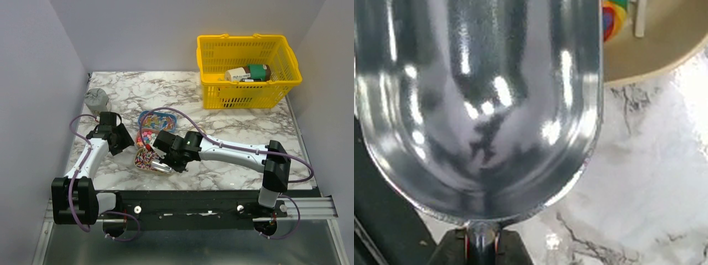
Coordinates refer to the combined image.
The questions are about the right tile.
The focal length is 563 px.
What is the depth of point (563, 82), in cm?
12.6
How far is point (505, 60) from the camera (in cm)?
12.3
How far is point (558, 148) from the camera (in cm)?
12.9
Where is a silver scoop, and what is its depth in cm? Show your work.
Position in the image: (468, 12)
Endpoints: (354, 61), (601, 58)
Size in the image = √((601 − 354)² + (61 − 58)²) = 247 px
Actual size ≈ 5.6 cm
Depth = focal length × actual size ÷ size in the image = 563 × 5.6 ÷ 247 = 12.8 cm
